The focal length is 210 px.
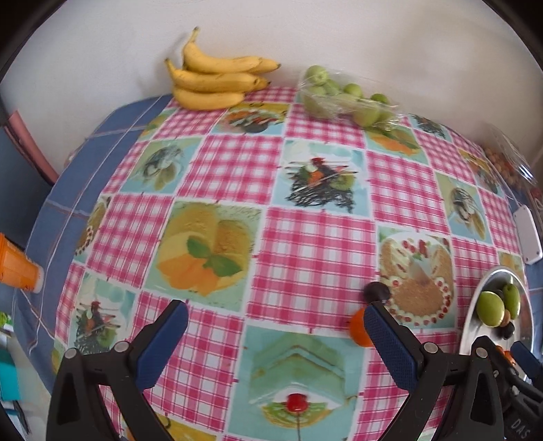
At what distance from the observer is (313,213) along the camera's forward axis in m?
0.229

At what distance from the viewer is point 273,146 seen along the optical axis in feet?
0.941

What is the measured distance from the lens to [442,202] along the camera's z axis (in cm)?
23.3

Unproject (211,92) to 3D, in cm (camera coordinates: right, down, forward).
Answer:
(-11.5, -24.8, 34.0)

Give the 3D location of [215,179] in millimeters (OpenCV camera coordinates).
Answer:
(-72, -53, 262)

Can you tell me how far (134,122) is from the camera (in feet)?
1.262

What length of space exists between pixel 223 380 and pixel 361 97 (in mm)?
472

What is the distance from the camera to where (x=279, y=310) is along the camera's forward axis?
179 millimetres

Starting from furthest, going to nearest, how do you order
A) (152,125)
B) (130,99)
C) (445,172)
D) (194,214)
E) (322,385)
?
(130,99), (152,125), (445,172), (194,214), (322,385)

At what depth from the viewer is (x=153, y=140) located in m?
0.323

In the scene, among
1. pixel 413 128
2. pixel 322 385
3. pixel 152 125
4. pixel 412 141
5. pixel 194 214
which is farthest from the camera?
pixel 152 125

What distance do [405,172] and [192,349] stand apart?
0.343 meters

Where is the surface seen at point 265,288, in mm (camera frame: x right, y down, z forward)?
(-6, 64, 190)

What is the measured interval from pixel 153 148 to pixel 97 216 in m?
0.146

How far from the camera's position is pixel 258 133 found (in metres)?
0.303

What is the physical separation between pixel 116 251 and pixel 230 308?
17.1cm

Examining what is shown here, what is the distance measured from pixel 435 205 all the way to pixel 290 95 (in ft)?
1.088

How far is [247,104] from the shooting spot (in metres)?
0.364

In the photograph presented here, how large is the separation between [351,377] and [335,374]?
0.016 m

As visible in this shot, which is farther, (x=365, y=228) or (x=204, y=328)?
(x=365, y=228)

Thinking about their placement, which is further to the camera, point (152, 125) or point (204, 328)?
point (152, 125)

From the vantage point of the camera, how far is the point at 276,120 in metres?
0.321

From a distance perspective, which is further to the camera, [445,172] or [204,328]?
[445,172]
